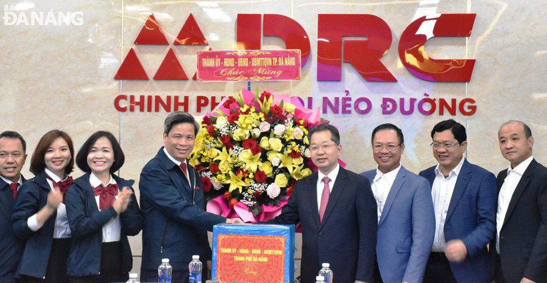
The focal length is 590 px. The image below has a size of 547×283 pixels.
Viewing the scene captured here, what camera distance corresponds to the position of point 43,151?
11.9 feet

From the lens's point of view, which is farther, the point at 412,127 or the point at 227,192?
the point at 412,127

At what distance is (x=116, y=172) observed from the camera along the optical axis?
17.1 ft

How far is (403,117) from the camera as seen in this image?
505 centimetres

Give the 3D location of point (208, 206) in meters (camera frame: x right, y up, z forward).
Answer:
(-0.42, -0.42, 3.77)

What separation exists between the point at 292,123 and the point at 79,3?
8.38 feet

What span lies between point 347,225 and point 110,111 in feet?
8.93

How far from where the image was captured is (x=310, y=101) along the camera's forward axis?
507 cm

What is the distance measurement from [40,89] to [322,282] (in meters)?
3.61

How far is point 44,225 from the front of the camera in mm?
3488

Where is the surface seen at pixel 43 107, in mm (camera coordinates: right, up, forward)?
(-2025, 296, 5211)

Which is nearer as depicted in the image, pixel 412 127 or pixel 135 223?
pixel 135 223

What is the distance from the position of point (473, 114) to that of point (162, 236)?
2.92m

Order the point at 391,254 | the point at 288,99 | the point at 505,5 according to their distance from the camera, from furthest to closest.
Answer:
1. the point at 505,5
2. the point at 288,99
3. the point at 391,254

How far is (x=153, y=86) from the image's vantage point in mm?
5137

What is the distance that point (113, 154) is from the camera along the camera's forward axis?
356cm

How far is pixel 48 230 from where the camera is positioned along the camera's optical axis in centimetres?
350

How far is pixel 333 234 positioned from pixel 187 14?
2704mm

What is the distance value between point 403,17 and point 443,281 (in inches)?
94.8

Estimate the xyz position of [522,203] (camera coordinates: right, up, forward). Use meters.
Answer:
(1.45, -0.36, 3.44)

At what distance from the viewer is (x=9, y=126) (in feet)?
17.1

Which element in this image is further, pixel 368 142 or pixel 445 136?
pixel 368 142

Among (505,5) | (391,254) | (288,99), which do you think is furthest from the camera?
(505,5)
